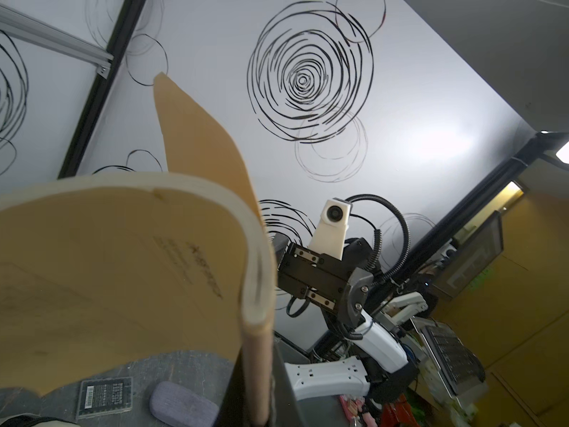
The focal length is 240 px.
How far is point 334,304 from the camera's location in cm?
32.8

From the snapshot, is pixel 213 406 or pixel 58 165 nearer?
pixel 213 406

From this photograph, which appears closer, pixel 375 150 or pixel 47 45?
pixel 47 45

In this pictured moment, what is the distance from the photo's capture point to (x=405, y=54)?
2.103ft

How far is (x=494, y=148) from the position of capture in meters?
0.713

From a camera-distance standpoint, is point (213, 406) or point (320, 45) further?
point (320, 45)

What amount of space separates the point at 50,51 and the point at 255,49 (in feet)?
1.504

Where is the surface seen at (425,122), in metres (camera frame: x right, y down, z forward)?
(0.373, -0.229, 0.689)

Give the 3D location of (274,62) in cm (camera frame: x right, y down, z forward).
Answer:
(-3.0, -37.3, 63.3)

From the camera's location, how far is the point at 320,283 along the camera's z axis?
336mm

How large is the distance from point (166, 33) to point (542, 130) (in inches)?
40.20

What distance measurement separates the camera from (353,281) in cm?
28.2

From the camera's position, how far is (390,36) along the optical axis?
628 mm

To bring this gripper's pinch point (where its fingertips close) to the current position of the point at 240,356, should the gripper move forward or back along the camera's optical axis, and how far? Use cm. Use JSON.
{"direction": "back", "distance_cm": 1.8}

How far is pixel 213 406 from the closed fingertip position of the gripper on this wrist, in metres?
0.547

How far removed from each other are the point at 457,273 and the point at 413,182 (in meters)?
0.256

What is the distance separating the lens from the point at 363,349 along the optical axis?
46.0 cm

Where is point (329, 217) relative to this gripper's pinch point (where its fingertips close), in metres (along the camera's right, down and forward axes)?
(0.070, -0.045, 0.247)

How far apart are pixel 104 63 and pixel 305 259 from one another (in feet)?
2.271

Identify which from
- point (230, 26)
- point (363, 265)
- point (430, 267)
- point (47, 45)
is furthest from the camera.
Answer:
point (430, 267)

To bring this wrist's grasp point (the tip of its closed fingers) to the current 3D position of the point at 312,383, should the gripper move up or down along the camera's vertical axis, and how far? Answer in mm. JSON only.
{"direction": "down", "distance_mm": 290}

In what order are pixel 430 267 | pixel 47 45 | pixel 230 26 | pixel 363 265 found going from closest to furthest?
pixel 363 265 < pixel 47 45 < pixel 230 26 < pixel 430 267

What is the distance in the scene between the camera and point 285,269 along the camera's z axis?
1.163ft

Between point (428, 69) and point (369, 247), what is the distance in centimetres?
51.8

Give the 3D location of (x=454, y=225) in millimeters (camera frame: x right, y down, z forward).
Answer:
(485, 34, 745)

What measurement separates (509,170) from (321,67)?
22.12 inches

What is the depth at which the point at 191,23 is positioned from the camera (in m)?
0.601
